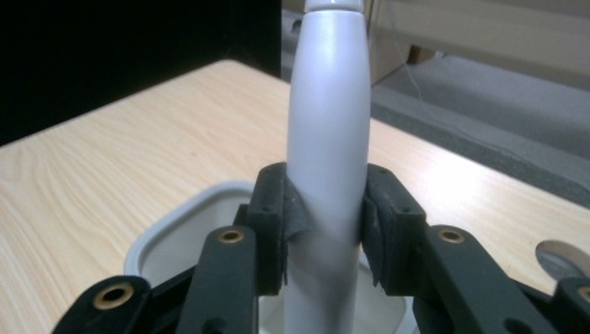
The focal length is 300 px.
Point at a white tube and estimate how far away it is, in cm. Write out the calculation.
Pixel: (330, 81)
Edge pixels: (287, 166), (365, 170)
Apparent size = √((365 - 287)² + (170 - 166)²) = 78 px
True size ≈ 2.3 cm
Distance from the camera = focal length · true size / apparent size = 300 · 2.3 / 78 = 8.8 cm
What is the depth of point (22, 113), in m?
0.77
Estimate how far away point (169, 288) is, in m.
0.07
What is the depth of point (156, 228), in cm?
14.3
